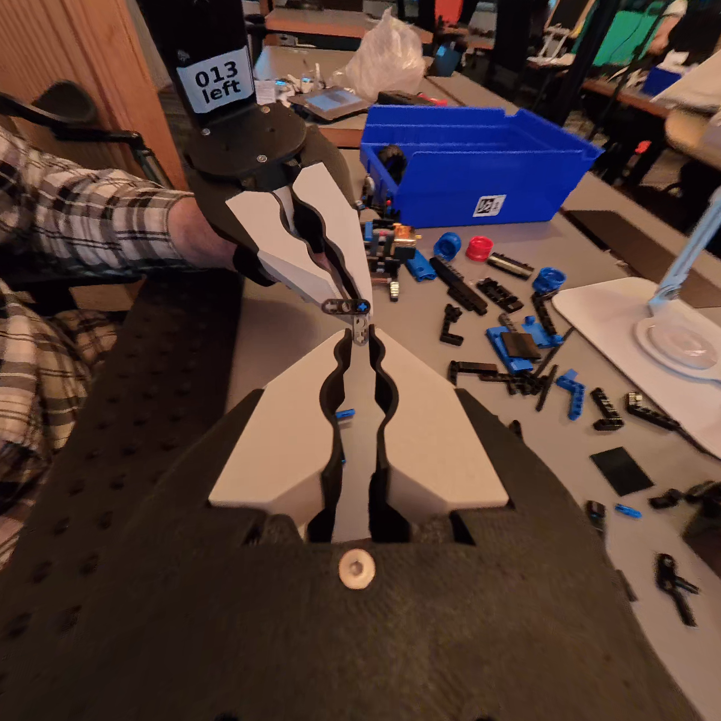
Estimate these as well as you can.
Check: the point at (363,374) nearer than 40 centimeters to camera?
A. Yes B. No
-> A.
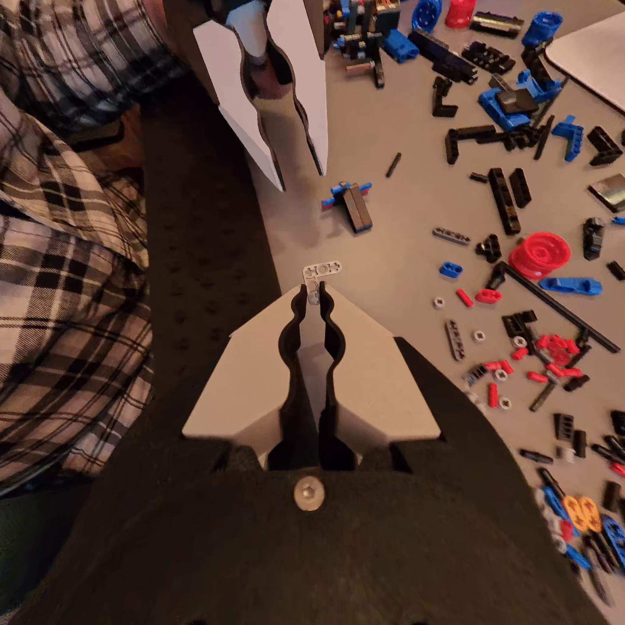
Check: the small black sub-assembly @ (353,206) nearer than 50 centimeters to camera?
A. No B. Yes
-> B.
